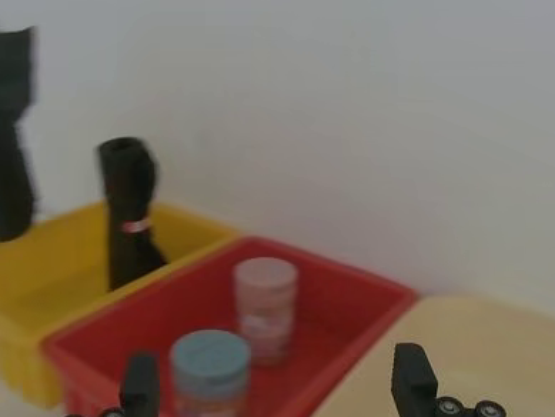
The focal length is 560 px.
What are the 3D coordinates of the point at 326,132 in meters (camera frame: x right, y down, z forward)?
(0.041, -0.065, 0.487)

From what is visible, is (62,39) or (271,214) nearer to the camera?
(271,214)

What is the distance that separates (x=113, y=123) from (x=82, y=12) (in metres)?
0.121

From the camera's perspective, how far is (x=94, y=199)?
26.86 inches

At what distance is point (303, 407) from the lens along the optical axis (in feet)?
1.052

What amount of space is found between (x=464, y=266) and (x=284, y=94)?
20.9 centimetres

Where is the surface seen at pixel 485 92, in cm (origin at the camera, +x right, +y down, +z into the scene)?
(14.7, -8.2, 40.7)

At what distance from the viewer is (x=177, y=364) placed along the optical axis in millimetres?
331

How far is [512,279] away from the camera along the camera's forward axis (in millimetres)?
434

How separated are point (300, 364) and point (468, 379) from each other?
0.135 m

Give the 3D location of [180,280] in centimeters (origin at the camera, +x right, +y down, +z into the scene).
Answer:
(-8.1, 6.1, 46.5)

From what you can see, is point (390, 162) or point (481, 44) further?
point (390, 162)

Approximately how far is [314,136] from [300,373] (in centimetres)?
20.2

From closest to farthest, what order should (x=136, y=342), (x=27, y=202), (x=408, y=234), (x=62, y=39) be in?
1. (x=27, y=202)
2. (x=136, y=342)
3. (x=408, y=234)
4. (x=62, y=39)

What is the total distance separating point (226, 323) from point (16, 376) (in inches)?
7.32

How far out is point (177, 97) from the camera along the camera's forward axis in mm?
566

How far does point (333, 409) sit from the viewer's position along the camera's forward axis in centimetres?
32.4

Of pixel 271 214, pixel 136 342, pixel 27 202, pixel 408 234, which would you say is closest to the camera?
pixel 27 202

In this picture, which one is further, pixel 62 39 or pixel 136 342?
pixel 62 39

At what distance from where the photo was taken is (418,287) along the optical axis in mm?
478

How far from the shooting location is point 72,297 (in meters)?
0.539

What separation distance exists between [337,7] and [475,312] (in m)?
0.261

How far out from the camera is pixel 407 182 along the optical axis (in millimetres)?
459
